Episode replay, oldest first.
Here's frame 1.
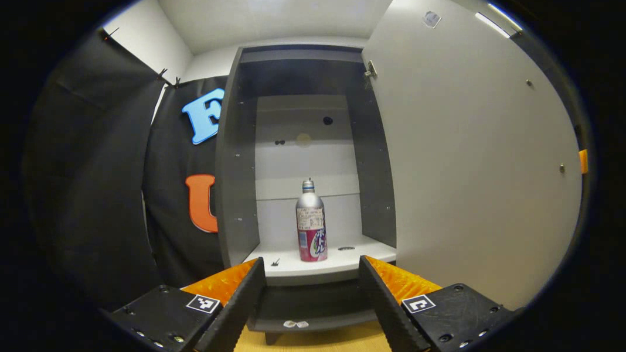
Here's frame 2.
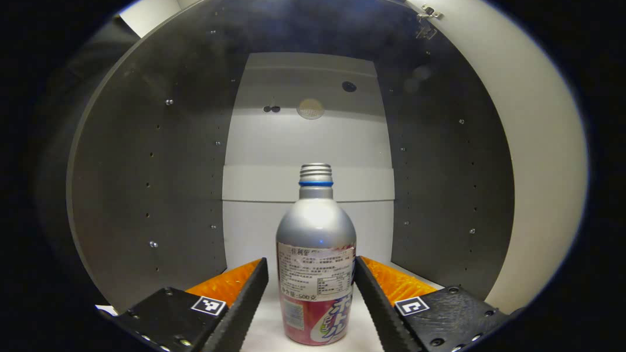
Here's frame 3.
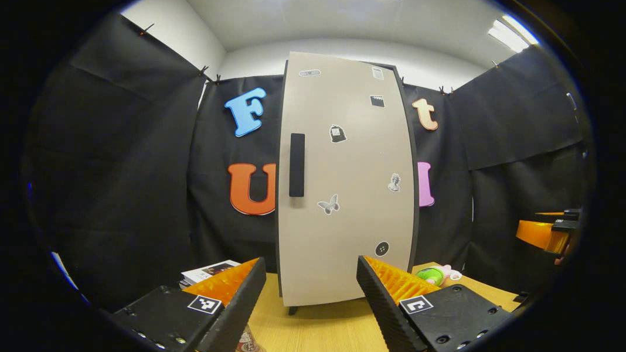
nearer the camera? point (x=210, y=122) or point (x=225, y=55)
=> Point (x=210, y=122).
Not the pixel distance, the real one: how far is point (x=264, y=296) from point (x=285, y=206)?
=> 51.9cm.
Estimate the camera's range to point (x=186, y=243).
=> 76.3cm.
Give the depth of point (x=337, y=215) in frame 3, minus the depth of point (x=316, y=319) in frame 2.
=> 32.0cm.
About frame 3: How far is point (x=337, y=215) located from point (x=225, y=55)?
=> 194.5cm.
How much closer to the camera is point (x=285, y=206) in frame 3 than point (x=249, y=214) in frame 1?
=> 8.1cm.
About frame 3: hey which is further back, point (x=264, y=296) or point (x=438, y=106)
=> Point (x=438, y=106).
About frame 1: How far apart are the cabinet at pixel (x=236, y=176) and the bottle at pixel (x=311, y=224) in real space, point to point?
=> 20.7cm.
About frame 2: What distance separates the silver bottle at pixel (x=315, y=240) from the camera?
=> 11.0cm.
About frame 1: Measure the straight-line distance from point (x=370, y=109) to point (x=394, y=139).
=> 15.4cm.
